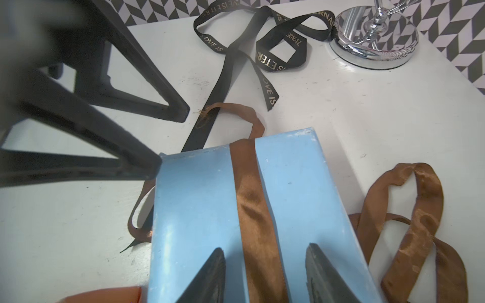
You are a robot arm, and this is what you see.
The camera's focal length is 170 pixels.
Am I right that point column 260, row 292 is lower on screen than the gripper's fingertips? Yes.
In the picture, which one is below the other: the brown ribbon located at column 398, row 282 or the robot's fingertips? The brown ribbon located at column 398, row 282.
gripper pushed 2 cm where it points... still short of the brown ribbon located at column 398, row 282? Yes.
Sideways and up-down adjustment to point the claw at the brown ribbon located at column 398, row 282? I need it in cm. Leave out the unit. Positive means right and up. (+13.4, -8.4)
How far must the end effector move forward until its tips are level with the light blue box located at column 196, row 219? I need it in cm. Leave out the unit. 2.4
